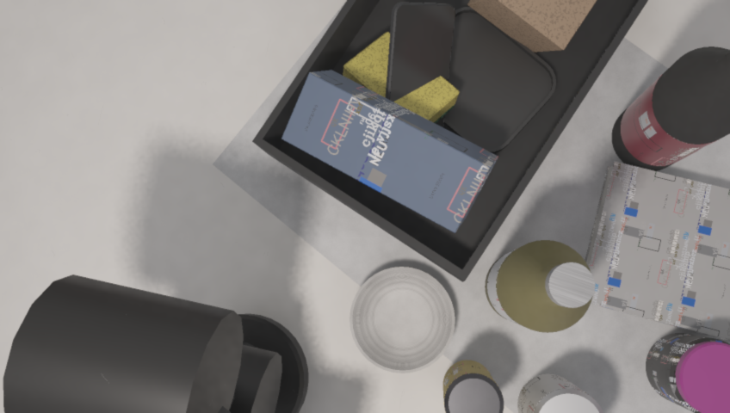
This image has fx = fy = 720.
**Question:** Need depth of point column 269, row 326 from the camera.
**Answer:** around 76.6 centimeters

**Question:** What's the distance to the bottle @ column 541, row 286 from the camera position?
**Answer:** around 52.0 centimeters

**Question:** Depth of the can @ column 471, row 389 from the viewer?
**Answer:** around 64.2 centimeters

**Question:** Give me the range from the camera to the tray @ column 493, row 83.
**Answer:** around 80.1 centimeters

